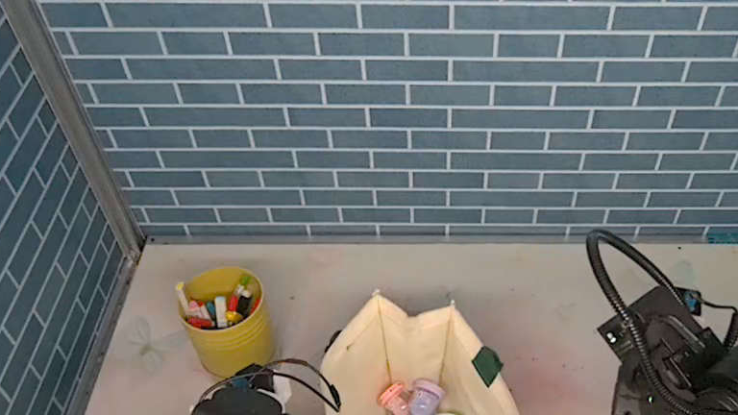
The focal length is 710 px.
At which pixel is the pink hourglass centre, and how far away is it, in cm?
(391, 397), 96.1 cm
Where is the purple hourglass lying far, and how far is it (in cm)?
(429, 394), 94.6 cm
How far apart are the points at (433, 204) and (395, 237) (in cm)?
10.6
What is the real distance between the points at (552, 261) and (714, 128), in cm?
32.9
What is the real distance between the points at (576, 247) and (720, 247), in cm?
25.7
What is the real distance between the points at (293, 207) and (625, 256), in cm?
72.0
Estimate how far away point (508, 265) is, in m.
1.210
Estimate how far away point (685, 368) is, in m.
0.544
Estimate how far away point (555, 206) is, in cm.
122.2
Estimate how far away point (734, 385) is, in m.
0.486
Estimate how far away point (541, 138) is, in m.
1.113
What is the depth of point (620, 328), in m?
0.569
